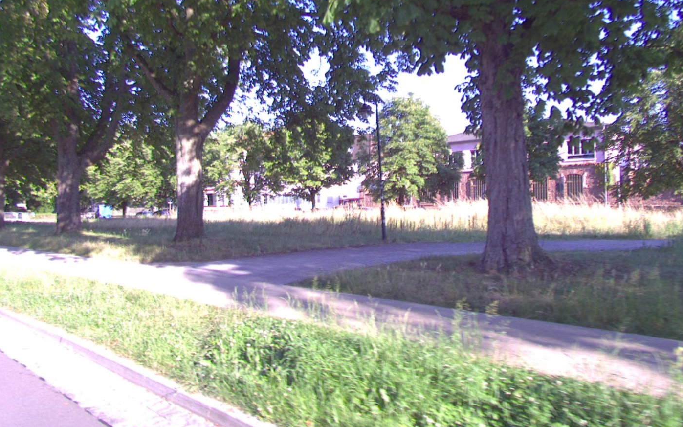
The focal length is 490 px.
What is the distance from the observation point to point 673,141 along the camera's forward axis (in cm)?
2938

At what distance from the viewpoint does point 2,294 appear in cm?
821

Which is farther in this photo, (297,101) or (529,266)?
(297,101)

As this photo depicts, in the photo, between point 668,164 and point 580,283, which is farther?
point 668,164

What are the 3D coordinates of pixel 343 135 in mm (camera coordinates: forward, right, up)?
(14830, 79, 2314)

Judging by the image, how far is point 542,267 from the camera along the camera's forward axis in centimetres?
745

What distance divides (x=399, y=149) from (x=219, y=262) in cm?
2807

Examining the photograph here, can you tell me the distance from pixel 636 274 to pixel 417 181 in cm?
3001

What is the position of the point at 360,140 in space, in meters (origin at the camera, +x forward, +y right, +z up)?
(16.96, 0.68, 2.47)

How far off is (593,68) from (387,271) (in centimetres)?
441

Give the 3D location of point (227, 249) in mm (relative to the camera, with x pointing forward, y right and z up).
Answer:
(13103, -3049, -924)

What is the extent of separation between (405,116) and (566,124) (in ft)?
95.0

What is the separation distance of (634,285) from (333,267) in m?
5.50

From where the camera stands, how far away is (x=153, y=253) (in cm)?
1320

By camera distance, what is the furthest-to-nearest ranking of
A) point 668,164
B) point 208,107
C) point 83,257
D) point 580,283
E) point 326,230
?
point 668,164
point 326,230
point 208,107
point 83,257
point 580,283

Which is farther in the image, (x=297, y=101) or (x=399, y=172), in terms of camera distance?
(x=399, y=172)

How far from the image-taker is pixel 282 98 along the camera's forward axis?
14572mm

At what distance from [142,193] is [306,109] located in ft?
170

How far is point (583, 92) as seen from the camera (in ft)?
32.2

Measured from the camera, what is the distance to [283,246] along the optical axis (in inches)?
534

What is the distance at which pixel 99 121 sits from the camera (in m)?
26.4

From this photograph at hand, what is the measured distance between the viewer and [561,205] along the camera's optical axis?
144 ft

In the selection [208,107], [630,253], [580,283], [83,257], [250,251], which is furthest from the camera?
[208,107]
